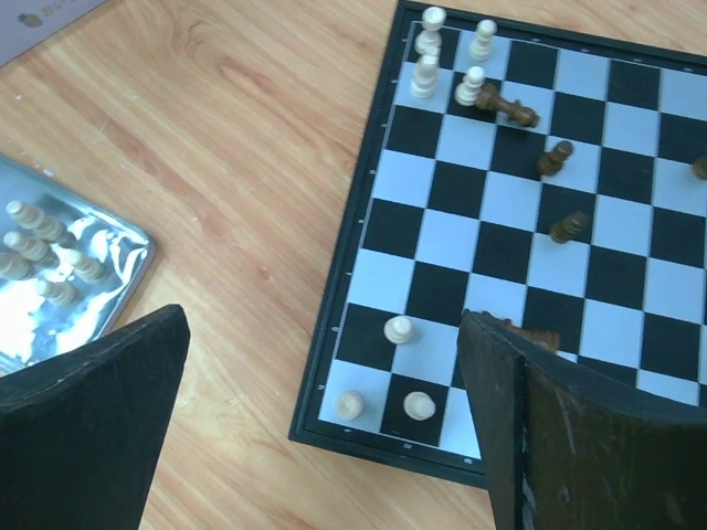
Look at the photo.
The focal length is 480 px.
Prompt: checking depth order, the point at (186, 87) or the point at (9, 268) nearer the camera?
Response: point at (9, 268)

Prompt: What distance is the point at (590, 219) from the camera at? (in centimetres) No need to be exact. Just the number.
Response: 31

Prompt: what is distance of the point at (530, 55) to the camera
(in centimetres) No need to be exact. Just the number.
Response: 34

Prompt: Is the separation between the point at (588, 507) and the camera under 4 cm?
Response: nope

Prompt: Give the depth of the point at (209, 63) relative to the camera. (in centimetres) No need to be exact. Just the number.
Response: 36

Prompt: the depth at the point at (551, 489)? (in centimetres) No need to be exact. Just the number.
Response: 8

